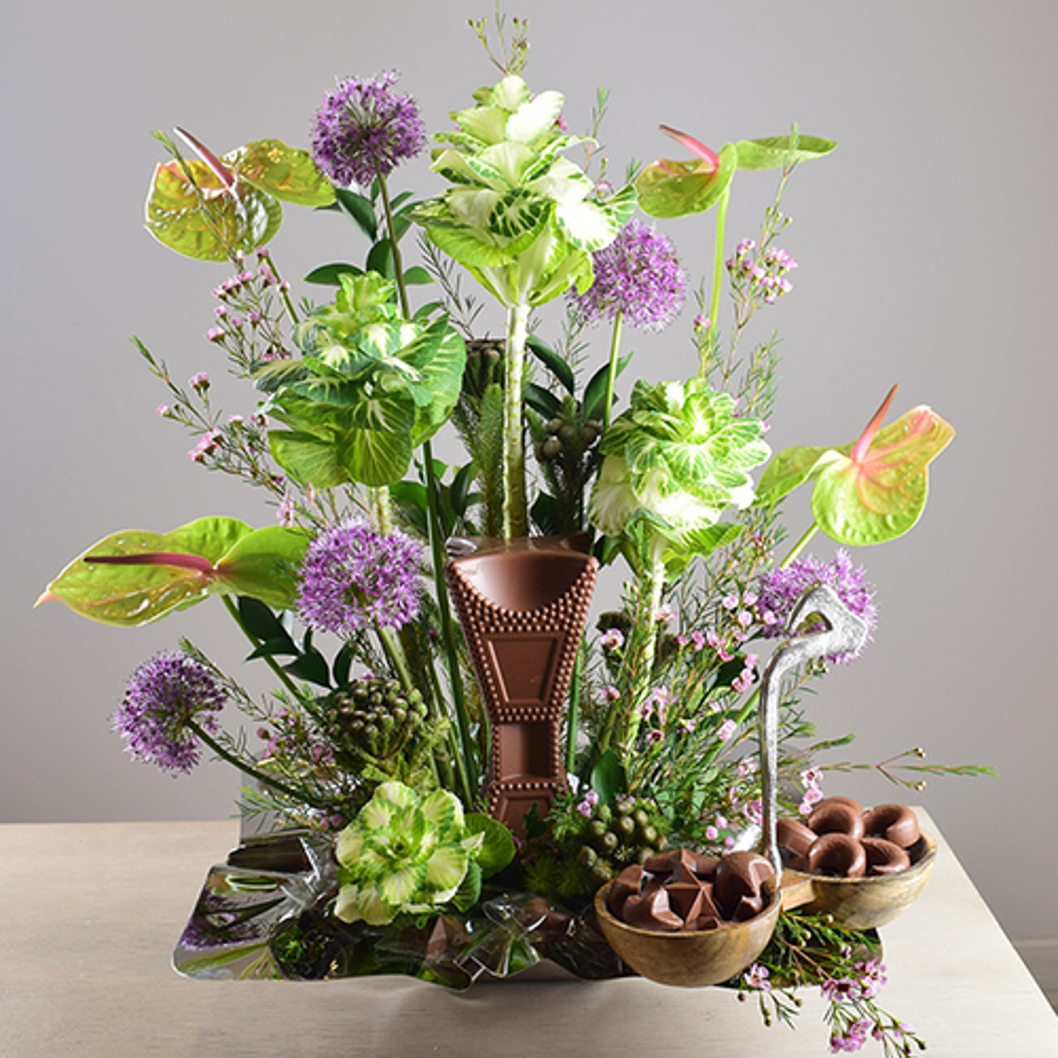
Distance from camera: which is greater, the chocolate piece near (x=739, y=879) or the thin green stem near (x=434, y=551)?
The thin green stem.

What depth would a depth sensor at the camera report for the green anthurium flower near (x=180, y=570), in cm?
149 centimetres.

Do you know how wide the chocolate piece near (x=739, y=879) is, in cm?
5 centimetres.

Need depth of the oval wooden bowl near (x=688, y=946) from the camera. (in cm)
122 centimetres.

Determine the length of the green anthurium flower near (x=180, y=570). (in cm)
21 centimetres.

